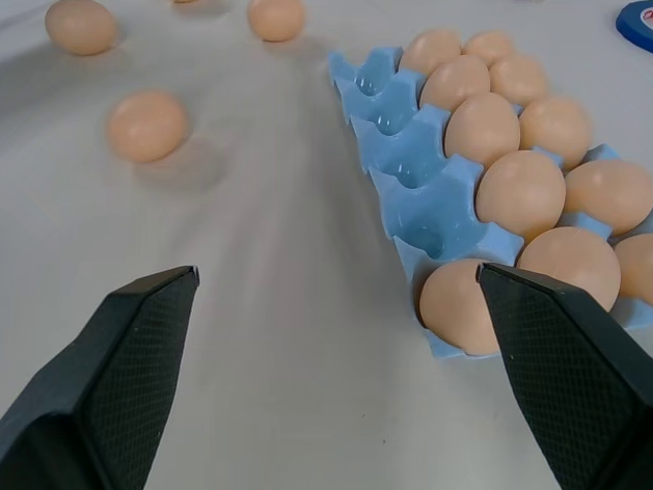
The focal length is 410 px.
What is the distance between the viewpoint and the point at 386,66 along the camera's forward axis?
0.962 ft

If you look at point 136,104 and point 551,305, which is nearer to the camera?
point 551,305

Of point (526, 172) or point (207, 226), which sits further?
point (207, 226)

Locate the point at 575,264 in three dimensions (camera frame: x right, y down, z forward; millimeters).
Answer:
(101, 8, 167)

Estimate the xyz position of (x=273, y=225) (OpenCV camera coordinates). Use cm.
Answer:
(-2.9, -1.1, 22.8)

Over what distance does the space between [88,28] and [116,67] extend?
0.034 metres

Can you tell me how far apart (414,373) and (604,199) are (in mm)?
124

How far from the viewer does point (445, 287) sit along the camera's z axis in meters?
0.164

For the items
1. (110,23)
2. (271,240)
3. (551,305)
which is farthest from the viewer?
(110,23)

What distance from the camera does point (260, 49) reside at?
0.351 m

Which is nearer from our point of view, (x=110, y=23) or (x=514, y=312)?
(x=514, y=312)

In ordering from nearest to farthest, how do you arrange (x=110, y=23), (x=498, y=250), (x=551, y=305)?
(x=551, y=305) → (x=498, y=250) → (x=110, y=23)

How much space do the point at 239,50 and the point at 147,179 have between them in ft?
0.546

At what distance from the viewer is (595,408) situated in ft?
0.206

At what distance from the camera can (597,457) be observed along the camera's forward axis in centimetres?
6.2

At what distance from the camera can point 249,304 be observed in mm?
195

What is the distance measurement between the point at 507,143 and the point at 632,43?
31.1cm

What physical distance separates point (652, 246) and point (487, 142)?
0.088 m

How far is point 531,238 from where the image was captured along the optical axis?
191 millimetres

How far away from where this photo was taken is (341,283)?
0.205 metres

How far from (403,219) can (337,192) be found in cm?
5.2

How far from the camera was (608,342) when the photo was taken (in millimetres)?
64

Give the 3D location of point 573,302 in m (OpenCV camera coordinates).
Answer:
(0.044, 0.010, 0.072)
